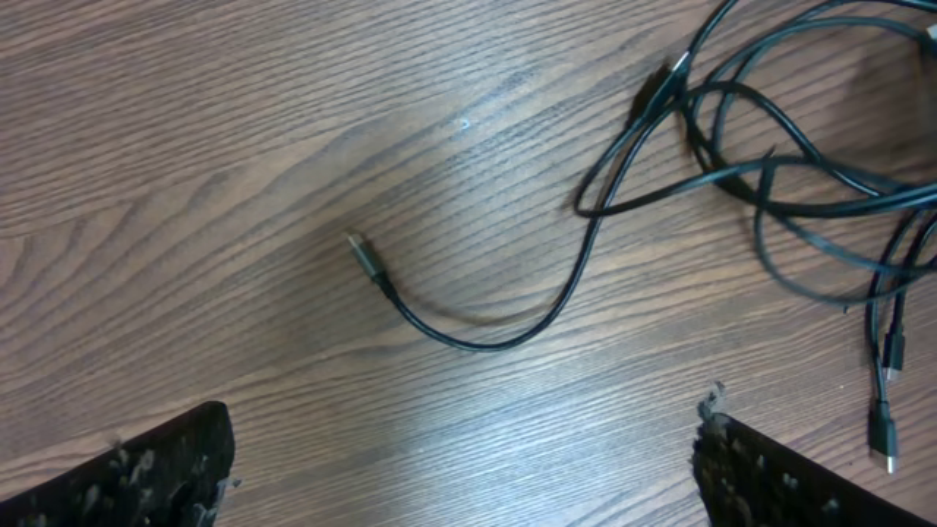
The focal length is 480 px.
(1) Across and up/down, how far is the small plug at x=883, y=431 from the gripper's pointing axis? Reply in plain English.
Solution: It's 11.3in right and 6.9in down in the gripper's frame.
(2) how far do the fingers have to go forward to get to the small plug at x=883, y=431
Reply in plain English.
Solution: That'd be 6.8in.
